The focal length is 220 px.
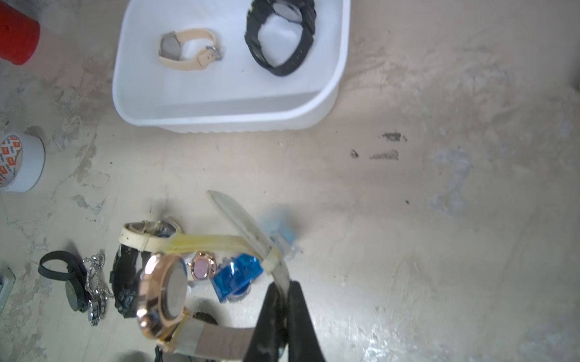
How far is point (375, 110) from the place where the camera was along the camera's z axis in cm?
22.1

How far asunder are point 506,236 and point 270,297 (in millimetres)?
209

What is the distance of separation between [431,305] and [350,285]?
0.219 ft

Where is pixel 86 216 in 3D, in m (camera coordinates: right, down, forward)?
(-0.299, 0.049, 0.311)

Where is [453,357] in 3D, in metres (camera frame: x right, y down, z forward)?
(0.133, 0.134, 0.186)

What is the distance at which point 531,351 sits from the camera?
0.175m

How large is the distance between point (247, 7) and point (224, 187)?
0.204m

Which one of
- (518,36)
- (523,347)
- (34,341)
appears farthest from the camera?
(34,341)

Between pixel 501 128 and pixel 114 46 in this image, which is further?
pixel 114 46

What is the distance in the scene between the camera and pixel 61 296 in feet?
1.008

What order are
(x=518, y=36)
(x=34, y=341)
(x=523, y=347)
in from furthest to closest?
1. (x=34, y=341)
2. (x=518, y=36)
3. (x=523, y=347)

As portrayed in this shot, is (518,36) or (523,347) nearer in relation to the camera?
(523,347)

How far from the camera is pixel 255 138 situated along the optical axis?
0.253 metres

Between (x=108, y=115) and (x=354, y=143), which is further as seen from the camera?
(x=108, y=115)

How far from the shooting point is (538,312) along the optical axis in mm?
176

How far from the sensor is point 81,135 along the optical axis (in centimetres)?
33.3

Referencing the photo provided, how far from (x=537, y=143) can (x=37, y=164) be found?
63.9 centimetres

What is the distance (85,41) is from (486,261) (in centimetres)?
61.4

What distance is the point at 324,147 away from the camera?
23.1cm

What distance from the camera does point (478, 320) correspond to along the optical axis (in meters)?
0.184

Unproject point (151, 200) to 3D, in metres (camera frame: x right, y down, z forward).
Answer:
(-0.183, 0.024, 0.283)

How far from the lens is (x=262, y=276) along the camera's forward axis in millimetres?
232

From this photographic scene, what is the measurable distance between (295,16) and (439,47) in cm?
14.8
